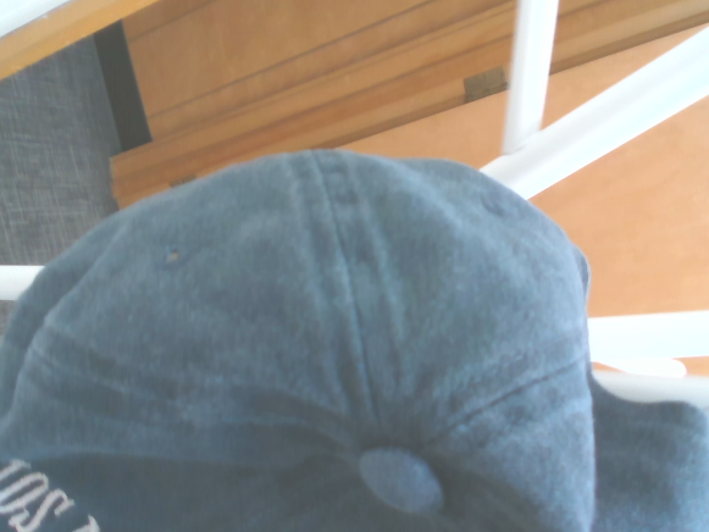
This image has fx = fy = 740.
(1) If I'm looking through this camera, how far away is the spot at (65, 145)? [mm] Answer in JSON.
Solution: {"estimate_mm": 2331}
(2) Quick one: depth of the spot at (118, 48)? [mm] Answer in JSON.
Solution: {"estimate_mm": 2569}
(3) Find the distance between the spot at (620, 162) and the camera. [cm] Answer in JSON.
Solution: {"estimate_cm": 174.2}
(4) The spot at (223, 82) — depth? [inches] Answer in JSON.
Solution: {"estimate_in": 95.7}
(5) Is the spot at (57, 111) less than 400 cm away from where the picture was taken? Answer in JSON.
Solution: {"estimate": true}
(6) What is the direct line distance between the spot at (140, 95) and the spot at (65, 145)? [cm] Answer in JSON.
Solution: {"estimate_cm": 38.6}
